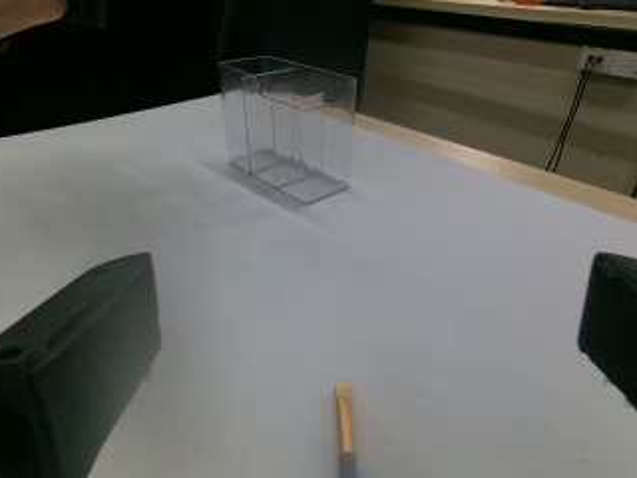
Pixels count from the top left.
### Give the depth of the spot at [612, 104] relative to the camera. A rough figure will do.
1.26m from the camera.

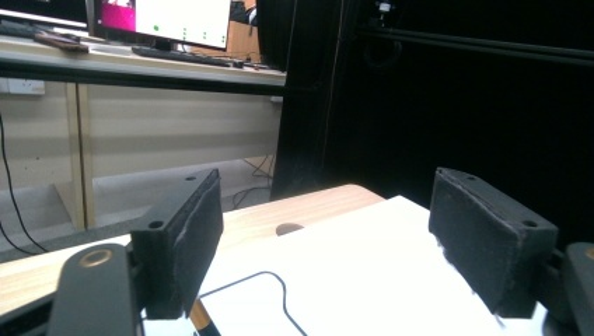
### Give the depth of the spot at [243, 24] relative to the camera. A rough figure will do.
3.46m from the camera.

